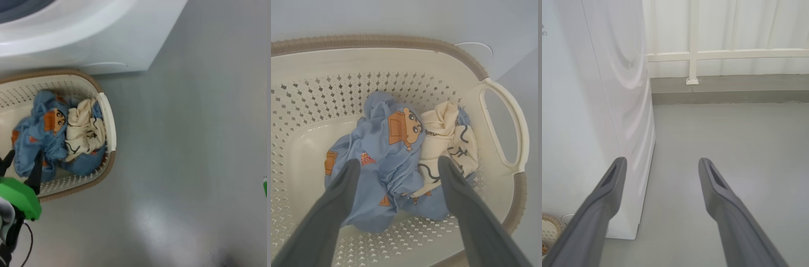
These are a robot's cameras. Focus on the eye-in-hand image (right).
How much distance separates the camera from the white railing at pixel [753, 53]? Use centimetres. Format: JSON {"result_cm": 105.4}
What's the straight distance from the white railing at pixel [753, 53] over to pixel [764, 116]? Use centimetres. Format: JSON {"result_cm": 36.5}
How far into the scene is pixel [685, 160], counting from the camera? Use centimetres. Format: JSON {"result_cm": 68.4}
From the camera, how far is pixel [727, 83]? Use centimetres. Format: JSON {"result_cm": 112.2}
